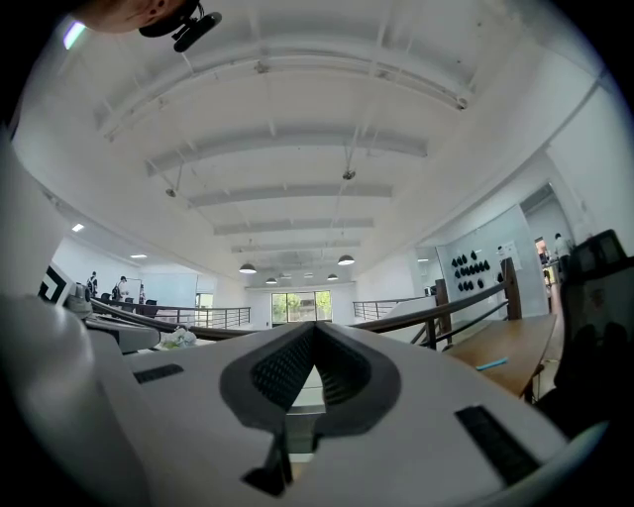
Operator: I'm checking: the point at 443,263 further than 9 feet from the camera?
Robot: yes
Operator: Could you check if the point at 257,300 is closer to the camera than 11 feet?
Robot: no
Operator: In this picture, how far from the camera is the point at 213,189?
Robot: about 9.7 feet
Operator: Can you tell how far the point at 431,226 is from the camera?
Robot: about 8.0 feet
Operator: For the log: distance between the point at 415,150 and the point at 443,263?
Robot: about 11.0 feet
